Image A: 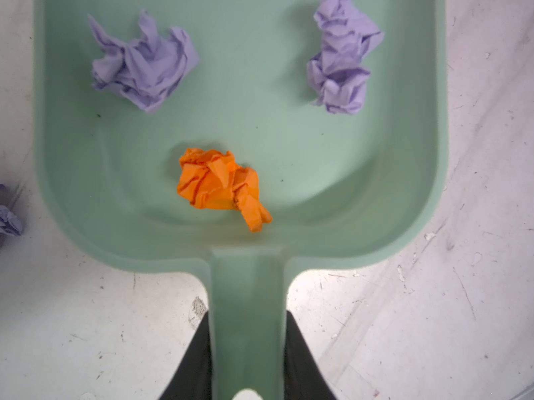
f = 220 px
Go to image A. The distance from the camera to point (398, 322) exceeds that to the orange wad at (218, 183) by eight centimetres.
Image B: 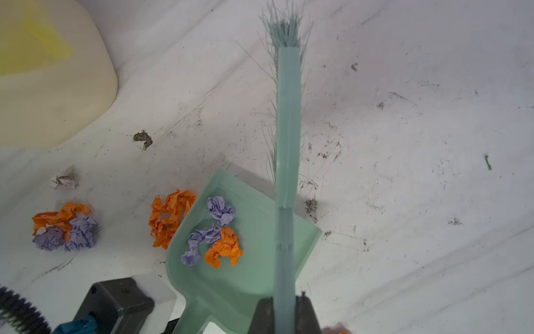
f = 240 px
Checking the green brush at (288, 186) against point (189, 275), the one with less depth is the green brush at (288, 186).
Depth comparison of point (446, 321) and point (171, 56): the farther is point (171, 56).
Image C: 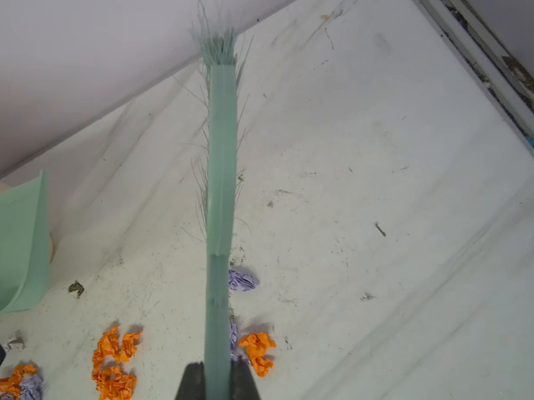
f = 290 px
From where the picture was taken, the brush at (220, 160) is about ten centimetres away.
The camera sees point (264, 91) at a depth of forty-four centimetres.
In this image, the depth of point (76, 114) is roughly fifty-one centimetres.
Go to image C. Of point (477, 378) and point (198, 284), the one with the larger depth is point (198, 284).
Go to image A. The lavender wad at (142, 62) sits nine centimetres from the camera.
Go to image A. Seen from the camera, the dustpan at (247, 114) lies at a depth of ten centimetres.
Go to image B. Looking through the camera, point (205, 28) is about thirty-six centimetres away.
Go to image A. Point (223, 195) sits ten centimetres from the camera.
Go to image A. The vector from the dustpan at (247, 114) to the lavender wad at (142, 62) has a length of five centimetres.
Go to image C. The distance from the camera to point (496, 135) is thirty-six centimetres.
